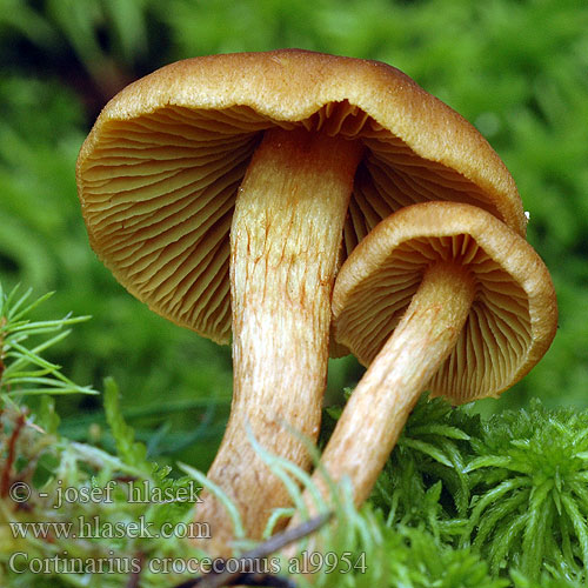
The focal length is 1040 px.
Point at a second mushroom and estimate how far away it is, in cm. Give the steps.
Location: (433, 325)
Edges: (320, 485), (503, 224)
Size in the image = √((503 - 320)² + (485 - 224)²) = 319 px
Real size ≈ 3.1 cm
Distance = focal length · real size / size in the image = 1040 · 3.1 / 319 = 10.1 cm
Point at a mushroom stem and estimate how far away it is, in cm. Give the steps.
Location: (278, 316)
Edges: (225, 553), (309, 133)
Size in the image = √((309 - 225)² + (553 - 133)²) = 428 px
Real size ≈ 4.3 cm
Distance = focal length · real size / size in the image = 1040 · 4.3 / 428 = 10.4 cm
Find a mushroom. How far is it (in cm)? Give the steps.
Location: (267, 219)
Edges: (196, 515), (323, 57)
Size in the image = √((323 - 196)² + (515 - 57)²) = 475 px
Real size ≈ 4.9 cm
Distance = focal length · real size / size in the image = 1040 · 4.9 / 475 = 10.7 cm
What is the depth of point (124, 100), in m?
0.100
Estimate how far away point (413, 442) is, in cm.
10.2
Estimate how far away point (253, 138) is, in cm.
11.6
